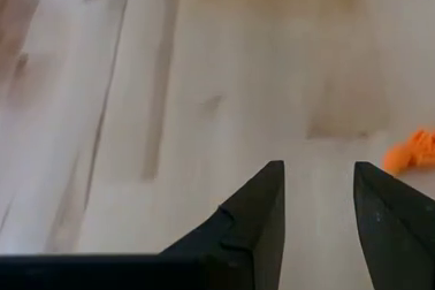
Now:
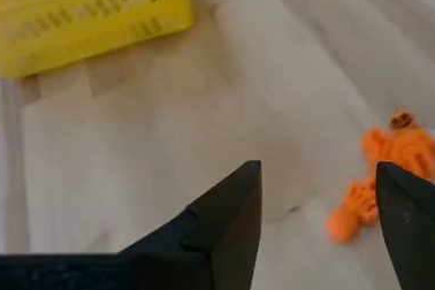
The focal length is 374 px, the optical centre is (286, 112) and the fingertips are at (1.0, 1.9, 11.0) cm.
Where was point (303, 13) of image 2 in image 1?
out of view
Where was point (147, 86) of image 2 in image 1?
out of view
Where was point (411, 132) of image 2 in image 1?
out of view
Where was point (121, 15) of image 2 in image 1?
out of view
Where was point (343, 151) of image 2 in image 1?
[425, 101]
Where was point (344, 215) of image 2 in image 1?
[402, 153]
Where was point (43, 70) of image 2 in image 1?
out of view
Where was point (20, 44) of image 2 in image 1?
out of view
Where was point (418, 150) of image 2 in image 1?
out of view
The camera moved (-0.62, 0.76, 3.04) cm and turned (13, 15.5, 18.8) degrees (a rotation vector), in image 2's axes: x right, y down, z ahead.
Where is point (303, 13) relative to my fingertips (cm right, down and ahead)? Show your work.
Match in image 1: out of view, so can't triangulate
Depth by eye: about 23.8 cm
Right of the camera = (x - centre x) * depth / focal length = (303 - 286) * 23.8 / 374 = 1.1 cm
Down from the camera = (y - centre y) * depth / focal length = (13 - 112) * 23.8 / 374 = -6.3 cm
Offset = (right, down, depth) - fingertips = (1.1, -6.3, 23.8) - (1.0, 1.9, 11.0) = (0.1, -8.2, 12.8) cm
Between the fingers? no
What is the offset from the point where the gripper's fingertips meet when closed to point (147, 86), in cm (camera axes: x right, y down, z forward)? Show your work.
Match in image 1: out of view, so can't triangulate
Depth by eye: about 22.2 cm
Right of the camera = (x - centre x) * depth / focal length = (147 - 286) * 22.2 / 374 = -8.3 cm
Down from the camera = (y - centre y) * depth / focal length = (86 - 112) * 22.2 / 374 = -1.5 cm
Offset = (right, down, depth) - fingertips = (-8.3, -1.5, 22.2) - (1.0, 1.9, 11.0) = (-9.3, -3.4, 11.2) cm
Between the fingers? no
